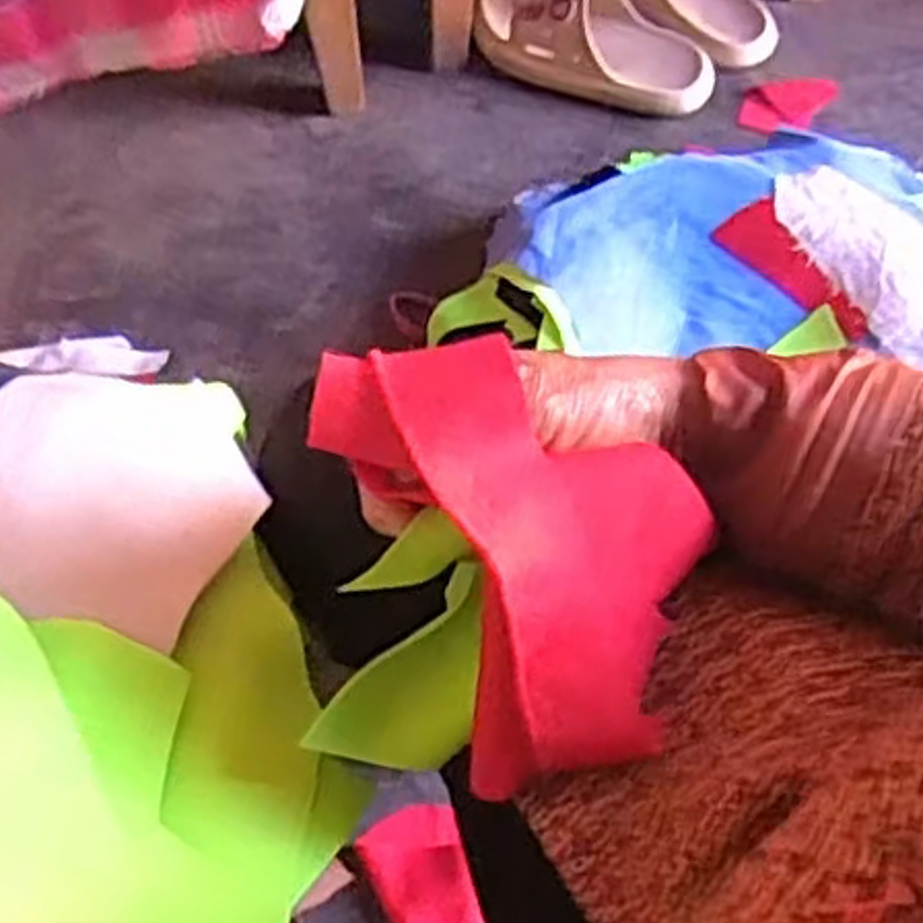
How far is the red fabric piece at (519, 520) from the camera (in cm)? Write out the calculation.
Endpoints: (435, 345), (634, 762)
Physical size ≈ 15.6 cm
Apparent size = sqrt((634 - 435)^2 + (762 - 345)^2) = 462 px
Focal length ≈ 1250 px
Depth = focal length * physical size / apparent size = 1250 * 15.6 / 462 = 42.2 cm
